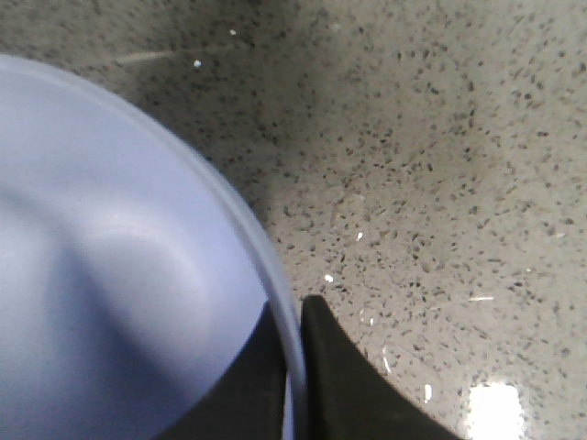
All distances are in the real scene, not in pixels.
> Distance between point (428,136) and point (45,78) please
about 5.0 inches
> Camera-to-point (372,236) range?
about 6.9 inches
> If I'm looking through this camera, how far away is point (45,78)?
about 4.3 inches
> Is point (176,258) more distant from the camera than 12 inches? Reply YES or NO.
NO
> How far is point (315,241) away from point (372,236)?
about 0.9 inches
> Is point (315,241) less than 20 inches away from where the picture was taken? Reply YES or NO.
YES
> For the log: distance between point (448,110) and point (563,75)?
about 1.6 inches
> Compute the depth of point (428,136) in camera coordinates.
about 6.8 inches
